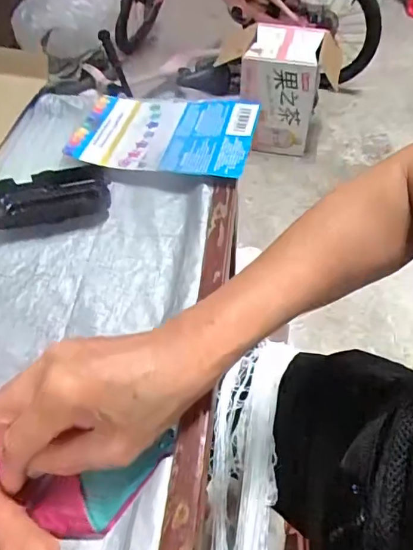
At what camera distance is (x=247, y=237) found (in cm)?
135.8

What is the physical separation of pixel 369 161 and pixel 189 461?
1.497 metres

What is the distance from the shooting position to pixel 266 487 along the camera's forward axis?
461 millimetres

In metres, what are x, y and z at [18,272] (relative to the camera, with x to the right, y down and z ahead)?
(-0.161, -0.002, 0.409)

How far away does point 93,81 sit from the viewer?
5.316 feet

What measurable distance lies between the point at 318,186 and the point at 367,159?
0.251 m

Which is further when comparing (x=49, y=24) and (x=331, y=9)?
(x=331, y=9)

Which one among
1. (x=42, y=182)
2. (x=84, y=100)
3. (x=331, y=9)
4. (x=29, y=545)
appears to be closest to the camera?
(x=29, y=545)

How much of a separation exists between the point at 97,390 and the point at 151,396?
0.103ft

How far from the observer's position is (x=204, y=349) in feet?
0.962

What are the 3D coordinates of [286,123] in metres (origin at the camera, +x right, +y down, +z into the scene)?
(0.254, -0.483, 1.501)

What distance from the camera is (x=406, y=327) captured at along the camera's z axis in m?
1.252

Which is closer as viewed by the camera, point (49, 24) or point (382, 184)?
point (382, 184)

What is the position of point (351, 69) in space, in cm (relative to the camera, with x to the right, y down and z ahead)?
(51.9, -73.6, 168.6)

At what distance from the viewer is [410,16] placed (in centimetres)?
217.9

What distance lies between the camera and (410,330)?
125.0cm

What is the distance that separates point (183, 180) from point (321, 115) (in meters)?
1.365

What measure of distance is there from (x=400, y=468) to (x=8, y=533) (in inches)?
9.83

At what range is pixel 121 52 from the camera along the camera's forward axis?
1.947 m

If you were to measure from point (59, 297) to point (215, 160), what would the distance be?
192 mm

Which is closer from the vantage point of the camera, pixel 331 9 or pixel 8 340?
pixel 8 340

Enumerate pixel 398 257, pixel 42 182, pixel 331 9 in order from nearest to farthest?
pixel 398 257
pixel 42 182
pixel 331 9

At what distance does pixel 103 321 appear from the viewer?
377mm
